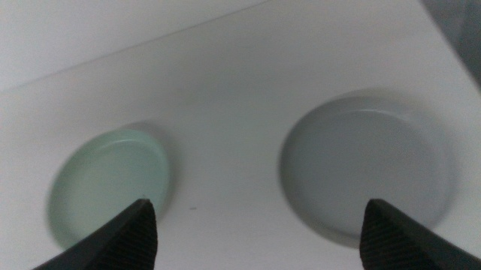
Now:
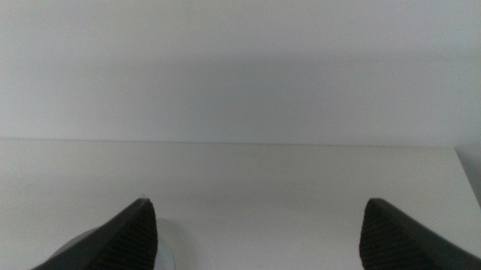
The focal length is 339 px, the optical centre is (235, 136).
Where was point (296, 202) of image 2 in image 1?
[251, 59]
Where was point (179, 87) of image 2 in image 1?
out of view
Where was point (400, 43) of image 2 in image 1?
out of view
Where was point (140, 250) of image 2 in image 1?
on the gripper
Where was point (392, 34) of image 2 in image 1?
out of view
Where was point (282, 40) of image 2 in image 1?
out of view
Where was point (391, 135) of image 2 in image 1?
out of view
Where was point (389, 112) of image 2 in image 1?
out of view
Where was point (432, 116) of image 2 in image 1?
out of view
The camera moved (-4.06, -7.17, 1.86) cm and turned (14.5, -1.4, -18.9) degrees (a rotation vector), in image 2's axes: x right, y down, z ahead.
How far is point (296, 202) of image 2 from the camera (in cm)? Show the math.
Same point in image 1: (251, 59)
Lens distortion: small
With the camera's turn undone = (251, 59) rotated by (-14.5, 1.4, 18.9) degrees = (268, 155)
Disparity in y = 155 - 202 = -47 px
Pixels from centre = 155 - 136 = 19 px
Depth = (focal length * move down - pixels from centre * move ahead) / disparity = (339 * (-7.17) - 19 * 1.86) / (-47) = (-2430.63 - 35.34) / (-47) = -2465.97 / (-47) = 52.5 cm
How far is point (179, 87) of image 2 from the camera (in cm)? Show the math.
Same point in image 1: out of view, so can't triangulate
Estimated depth ≈ 57.4 cm
